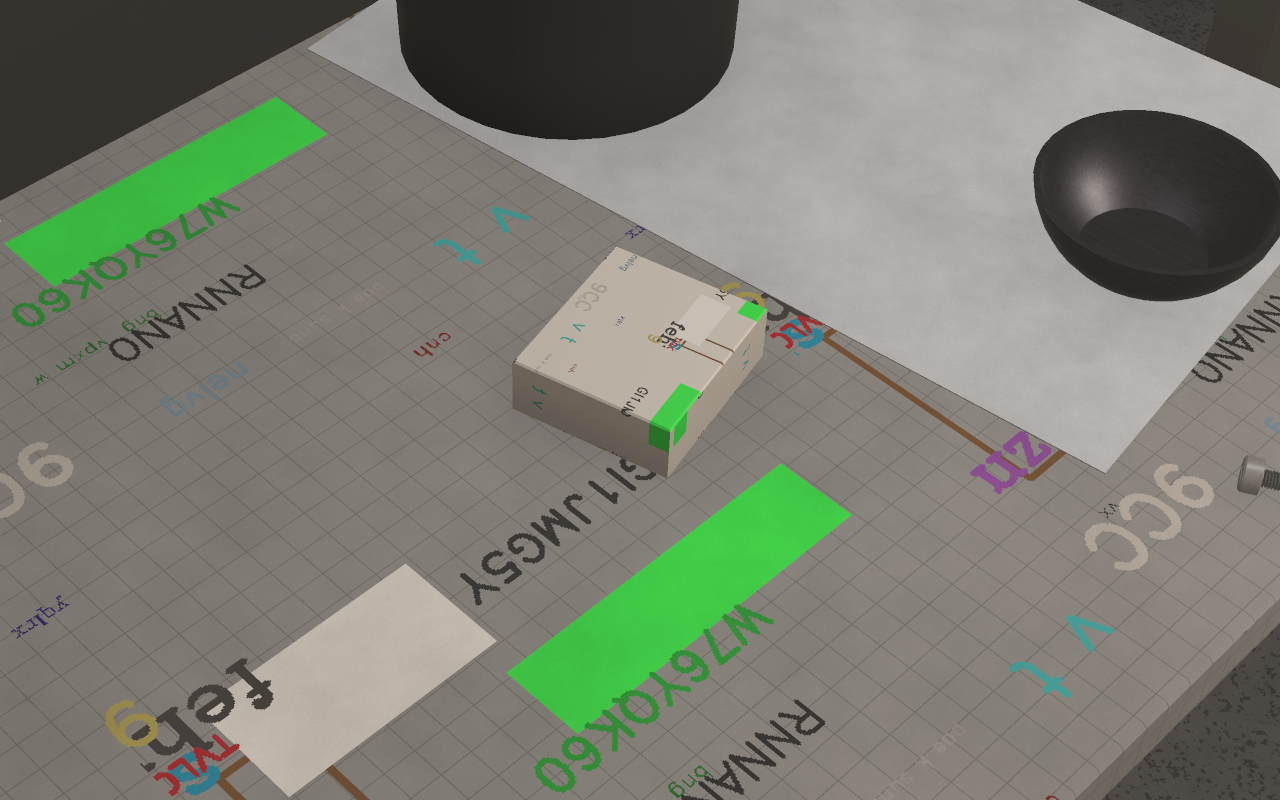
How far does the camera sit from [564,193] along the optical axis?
3.259 ft

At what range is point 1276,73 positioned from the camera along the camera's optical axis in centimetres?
235.7

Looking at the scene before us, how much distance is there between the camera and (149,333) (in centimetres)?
92.2

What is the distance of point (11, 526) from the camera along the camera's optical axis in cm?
84.6

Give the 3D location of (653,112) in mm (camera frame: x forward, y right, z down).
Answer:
(1022, 6, -135)

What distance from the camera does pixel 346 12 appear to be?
1.49m

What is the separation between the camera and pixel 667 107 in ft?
3.36

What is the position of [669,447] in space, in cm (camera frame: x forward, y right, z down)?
(86.1, 1.2, 1.9)

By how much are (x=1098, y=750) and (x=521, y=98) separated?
0.41 m

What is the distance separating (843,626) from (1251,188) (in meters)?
0.30

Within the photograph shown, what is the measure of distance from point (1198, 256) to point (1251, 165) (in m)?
0.05

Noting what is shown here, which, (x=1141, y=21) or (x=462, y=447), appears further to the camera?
(x=1141, y=21)

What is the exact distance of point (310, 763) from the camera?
2.543 ft

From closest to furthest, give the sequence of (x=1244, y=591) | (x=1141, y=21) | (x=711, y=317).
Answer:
(x=1244, y=591) → (x=711, y=317) → (x=1141, y=21)

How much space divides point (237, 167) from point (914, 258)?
311 millimetres

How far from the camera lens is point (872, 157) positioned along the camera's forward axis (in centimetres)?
101.8

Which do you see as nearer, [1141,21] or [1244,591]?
[1244,591]
